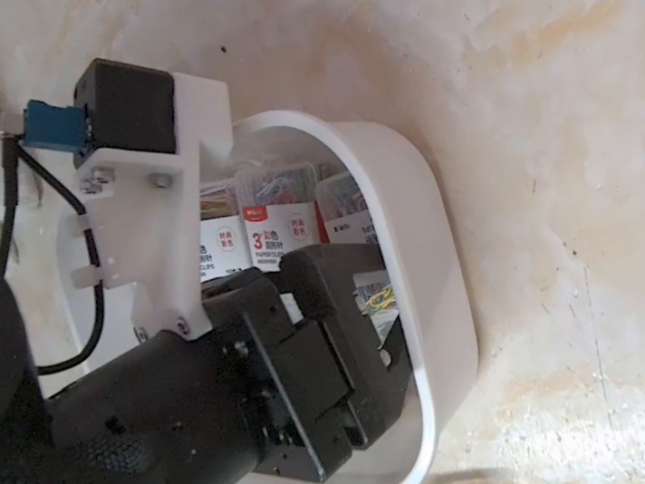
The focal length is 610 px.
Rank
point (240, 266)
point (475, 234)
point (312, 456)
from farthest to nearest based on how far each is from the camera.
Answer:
point (240, 266) → point (475, 234) → point (312, 456)

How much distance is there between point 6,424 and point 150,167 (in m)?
0.11

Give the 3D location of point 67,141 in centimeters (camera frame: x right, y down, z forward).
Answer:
(-8.0, -3.1, 22.8)

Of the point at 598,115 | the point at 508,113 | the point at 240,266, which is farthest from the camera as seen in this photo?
the point at 240,266

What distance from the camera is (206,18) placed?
1.208 ft

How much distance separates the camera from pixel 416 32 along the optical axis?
278mm

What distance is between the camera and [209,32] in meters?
0.37

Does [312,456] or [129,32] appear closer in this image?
[312,456]

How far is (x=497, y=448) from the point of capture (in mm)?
299

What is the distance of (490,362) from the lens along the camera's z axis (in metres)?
0.29

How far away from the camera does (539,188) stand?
0.25 metres

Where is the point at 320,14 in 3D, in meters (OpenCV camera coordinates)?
(0.002, -0.107, 0.313)

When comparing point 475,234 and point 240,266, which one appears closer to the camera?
point 475,234

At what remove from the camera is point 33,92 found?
507 millimetres

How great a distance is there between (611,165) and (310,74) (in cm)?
16.4

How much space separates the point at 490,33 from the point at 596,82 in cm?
5.2

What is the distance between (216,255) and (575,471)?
0.22 m

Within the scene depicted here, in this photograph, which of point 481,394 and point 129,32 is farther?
point 129,32

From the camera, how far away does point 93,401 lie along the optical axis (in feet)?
0.69

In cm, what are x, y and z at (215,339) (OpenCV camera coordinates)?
(-3.4, 3.1, 22.7)

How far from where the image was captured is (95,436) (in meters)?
0.20

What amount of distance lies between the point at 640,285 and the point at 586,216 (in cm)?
3.5

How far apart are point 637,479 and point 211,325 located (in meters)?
0.19
